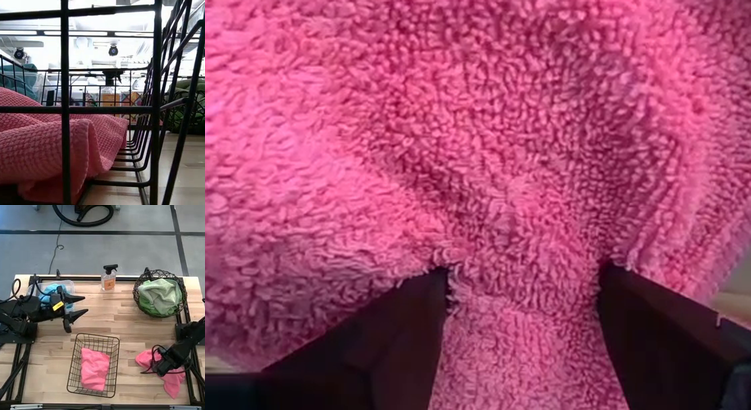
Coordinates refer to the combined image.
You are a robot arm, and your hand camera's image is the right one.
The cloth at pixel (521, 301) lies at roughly 4.2 inches from the camera.
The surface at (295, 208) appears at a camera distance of 3.3 inches.
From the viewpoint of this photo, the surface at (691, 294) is 4.3 inches away.
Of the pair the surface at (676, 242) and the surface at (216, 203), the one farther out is the surface at (676, 242).
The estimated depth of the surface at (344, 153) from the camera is 3.5 inches.
